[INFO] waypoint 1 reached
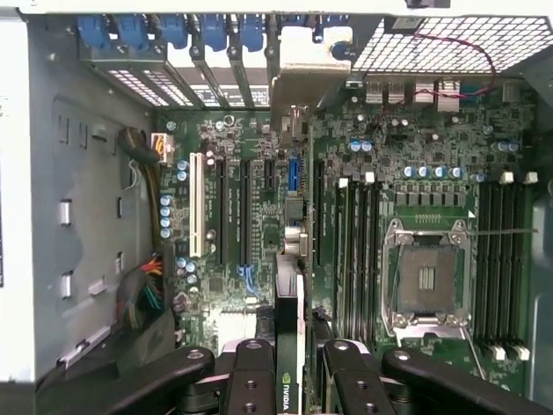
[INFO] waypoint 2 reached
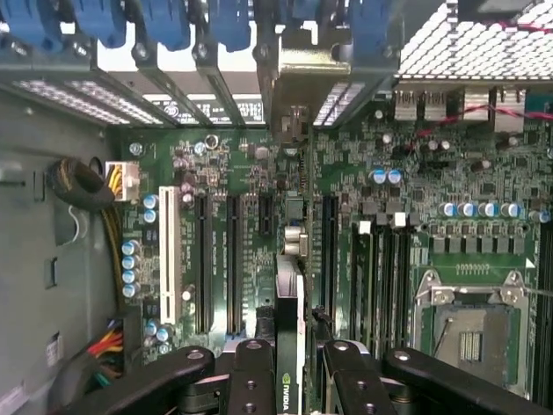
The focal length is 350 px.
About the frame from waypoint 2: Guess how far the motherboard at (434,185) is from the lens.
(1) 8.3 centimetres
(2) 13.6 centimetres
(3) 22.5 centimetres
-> 3
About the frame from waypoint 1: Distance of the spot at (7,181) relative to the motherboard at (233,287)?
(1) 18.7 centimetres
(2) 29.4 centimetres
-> 1
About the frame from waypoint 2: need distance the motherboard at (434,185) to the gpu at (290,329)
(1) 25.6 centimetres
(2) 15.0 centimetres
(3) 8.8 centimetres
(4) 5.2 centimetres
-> 2
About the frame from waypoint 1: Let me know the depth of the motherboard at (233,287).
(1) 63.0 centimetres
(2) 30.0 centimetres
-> 2
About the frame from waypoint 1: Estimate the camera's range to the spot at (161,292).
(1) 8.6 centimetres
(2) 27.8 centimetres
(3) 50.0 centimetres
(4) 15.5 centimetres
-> 2
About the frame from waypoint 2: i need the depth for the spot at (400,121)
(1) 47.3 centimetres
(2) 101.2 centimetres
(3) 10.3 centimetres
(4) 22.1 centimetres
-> 4
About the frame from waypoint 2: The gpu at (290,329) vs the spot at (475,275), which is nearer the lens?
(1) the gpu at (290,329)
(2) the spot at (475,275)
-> 1
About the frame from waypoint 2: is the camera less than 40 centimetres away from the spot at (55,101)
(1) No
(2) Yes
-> 2
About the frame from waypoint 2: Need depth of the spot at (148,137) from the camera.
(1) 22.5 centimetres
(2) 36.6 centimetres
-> 1
